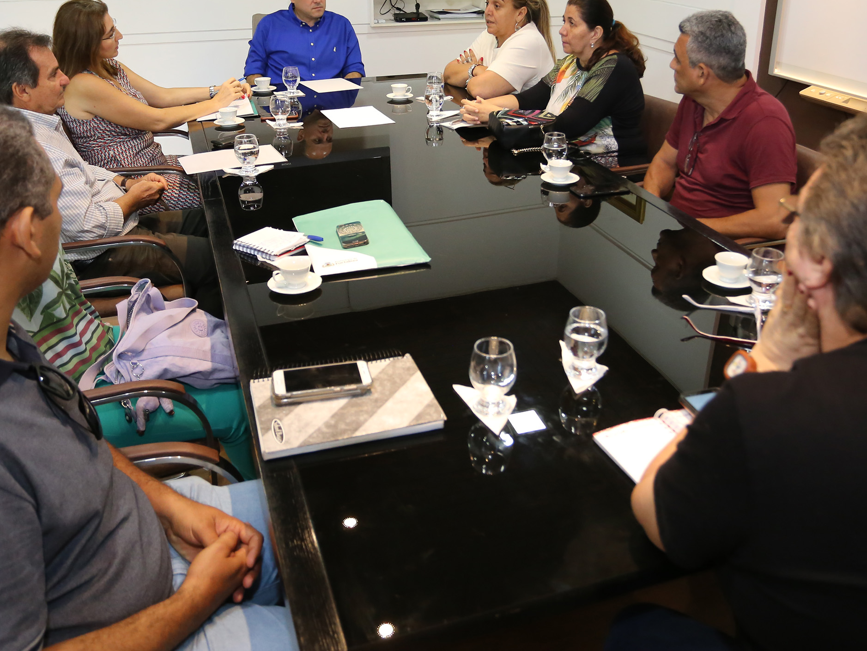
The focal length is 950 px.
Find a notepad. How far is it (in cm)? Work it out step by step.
Pixel: (641, 440)
Edge pixels: (609, 456), (692, 414)
Size in the image = sqrt((692 - 609)^2 + (456 - 414)^2) = 93 px
Physical size: about 12.8 cm
Depth = focal length * physical size / size in the image = 950 * 12.8 / 93 = 130.8 cm
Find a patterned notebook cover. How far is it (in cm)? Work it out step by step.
Pixel: (348, 414)
Edge pixels: (257, 431), (433, 396)
Size in the image = sqrt((433 - 257)^2 + (431 - 396)^2) = 179 px
Physical size: about 25.5 cm
Depth = focal length * physical size / size in the image = 950 * 25.5 / 179 = 135.3 cm
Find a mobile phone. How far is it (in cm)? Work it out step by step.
Pixel: (319, 382)
Edge pixels: (271, 390), (371, 375)
Size in the image = sqrt((371 - 271)^2 + (390 - 375)^2) = 101 px
Physical size: about 14.9 cm
Depth = focal length * physical size / size in the image = 950 * 14.9 / 101 = 140.1 cm
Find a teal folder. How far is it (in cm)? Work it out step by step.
Pixel: (376, 230)
Edge pixels: (294, 217), (427, 254)
Size in the image = sqrt((427 - 294)^2 + (254 - 217)^2) = 138 px
Physical size: about 29.1 cm
Depth = focal length * physical size / size in the image = 950 * 29.1 / 138 = 200.3 cm
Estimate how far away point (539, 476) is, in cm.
125.3
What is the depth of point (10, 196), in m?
1.137
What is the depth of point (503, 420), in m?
1.351
